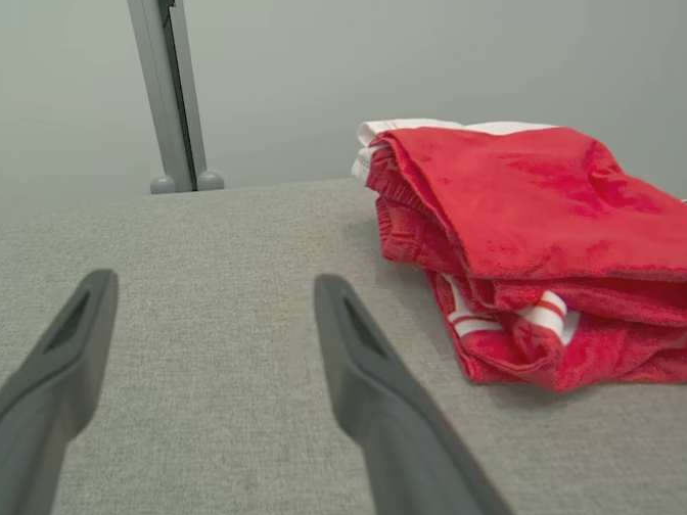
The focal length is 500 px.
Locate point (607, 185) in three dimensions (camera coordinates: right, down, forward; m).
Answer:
(0.145, -0.041, 0.321)

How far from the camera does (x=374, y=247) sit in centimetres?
34.5

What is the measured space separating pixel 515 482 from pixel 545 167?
17.2 centimetres

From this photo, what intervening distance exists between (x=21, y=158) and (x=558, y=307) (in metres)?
0.71

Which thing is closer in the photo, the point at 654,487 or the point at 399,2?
the point at 654,487

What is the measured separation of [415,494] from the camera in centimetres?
6.9

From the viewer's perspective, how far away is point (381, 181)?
0.30 m

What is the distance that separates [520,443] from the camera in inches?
9.12

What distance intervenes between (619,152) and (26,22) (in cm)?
79.8

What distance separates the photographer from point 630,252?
245mm

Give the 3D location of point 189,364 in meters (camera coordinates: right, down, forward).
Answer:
(-0.079, 0.056, 0.250)

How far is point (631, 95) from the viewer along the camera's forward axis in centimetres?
72.2

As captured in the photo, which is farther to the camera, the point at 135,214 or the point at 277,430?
the point at 135,214

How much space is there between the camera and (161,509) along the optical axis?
19.1 centimetres

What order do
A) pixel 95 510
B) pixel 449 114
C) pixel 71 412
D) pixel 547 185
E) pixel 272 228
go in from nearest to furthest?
pixel 71 412 < pixel 95 510 < pixel 547 185 < pixel 272 228 < pixel 449 114

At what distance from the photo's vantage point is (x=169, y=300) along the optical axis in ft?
0.95

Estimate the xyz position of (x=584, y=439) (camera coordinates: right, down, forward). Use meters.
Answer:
(0.098, 0.076, 0.236)

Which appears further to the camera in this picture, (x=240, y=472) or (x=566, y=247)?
(x=566, y=247)

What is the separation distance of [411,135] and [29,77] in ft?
1.84

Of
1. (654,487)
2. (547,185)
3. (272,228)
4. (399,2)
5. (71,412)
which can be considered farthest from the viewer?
(399,2)

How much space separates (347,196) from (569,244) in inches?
7.79

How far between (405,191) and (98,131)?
1.731ft

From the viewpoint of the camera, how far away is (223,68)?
62.9 centimetres
